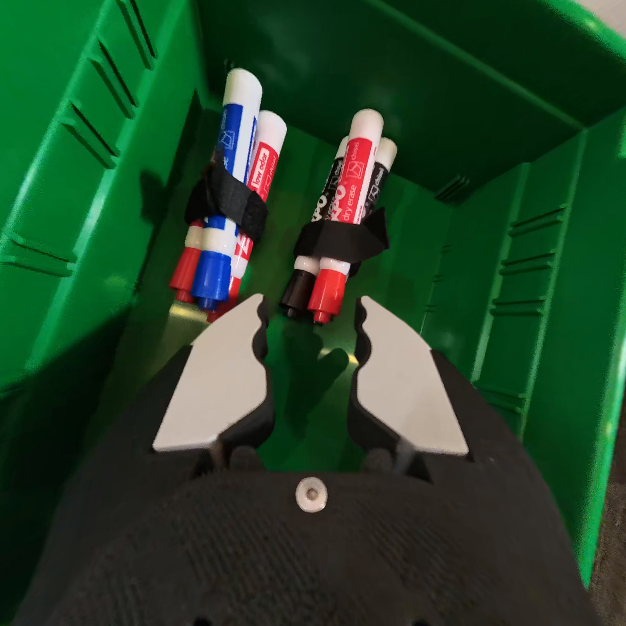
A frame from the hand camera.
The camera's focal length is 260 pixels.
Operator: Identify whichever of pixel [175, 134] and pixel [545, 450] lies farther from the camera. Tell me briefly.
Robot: That would be pixel [175, 134].
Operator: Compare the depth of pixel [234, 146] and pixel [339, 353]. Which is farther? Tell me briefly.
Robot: That would be pixel [339, 353].
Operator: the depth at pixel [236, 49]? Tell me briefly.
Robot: Approximately 5.4 inches.
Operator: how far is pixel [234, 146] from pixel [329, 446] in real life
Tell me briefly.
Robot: About 7.2 inches, straight-line.
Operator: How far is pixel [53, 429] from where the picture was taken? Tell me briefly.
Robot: Looks like 4.6 inches.
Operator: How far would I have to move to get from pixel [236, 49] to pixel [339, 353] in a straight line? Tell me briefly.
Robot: My estimate is 7.0 inches.
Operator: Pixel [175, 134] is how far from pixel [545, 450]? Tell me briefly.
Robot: Around 9.0 inches.
